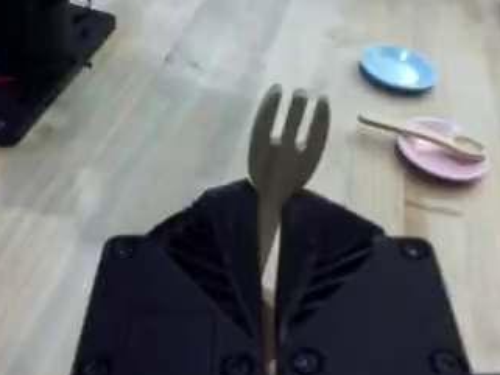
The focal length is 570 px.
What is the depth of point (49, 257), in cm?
34.6
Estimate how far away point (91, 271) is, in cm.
34.5
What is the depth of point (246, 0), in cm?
64.9
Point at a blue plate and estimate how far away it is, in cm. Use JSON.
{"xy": [397, 69], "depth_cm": 58.1}
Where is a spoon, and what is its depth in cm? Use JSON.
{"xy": [466, 148], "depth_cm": 47.7}
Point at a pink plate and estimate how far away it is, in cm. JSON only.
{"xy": [429, 156], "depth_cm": 47.8}
